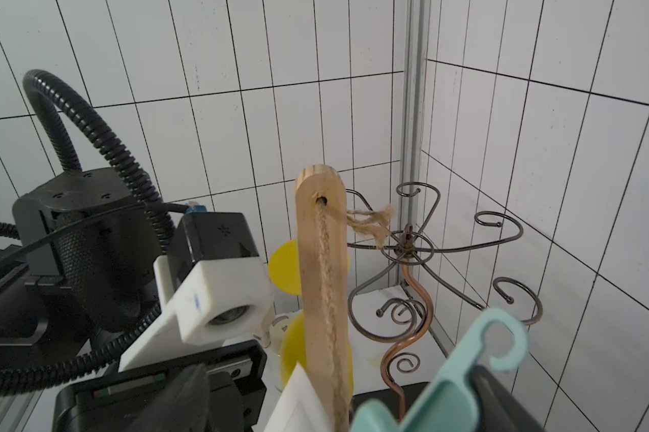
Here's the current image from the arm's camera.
To be in line with the wooden post located at <318, 182>, the fingertips should slide 1 cm to the left.
In the gripper's frame, the wooden post located at <318, 182> sits relative to its pointing line, up or down, at 1 cm up.
The wooden post located at <318, 182> sits 18 cm from the camera.
